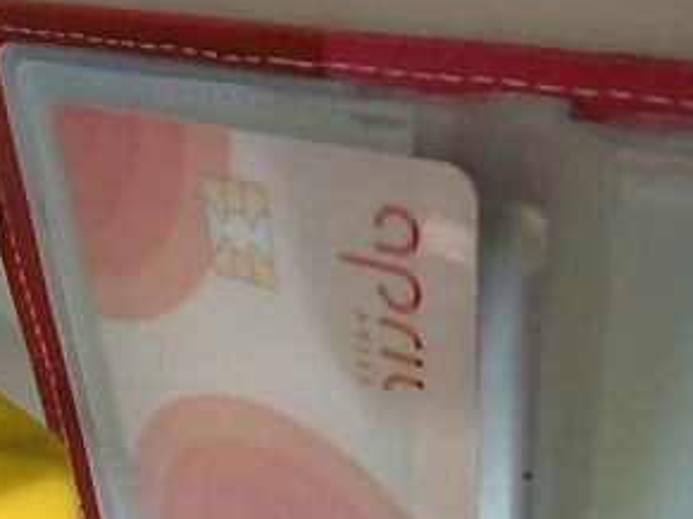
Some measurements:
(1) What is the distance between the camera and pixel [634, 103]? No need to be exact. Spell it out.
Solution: Seven centimetres
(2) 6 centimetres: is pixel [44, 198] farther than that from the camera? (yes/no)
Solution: Yes
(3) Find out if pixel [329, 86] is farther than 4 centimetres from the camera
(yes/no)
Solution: Yes
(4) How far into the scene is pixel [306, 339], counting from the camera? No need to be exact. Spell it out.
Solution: Nine centimetres
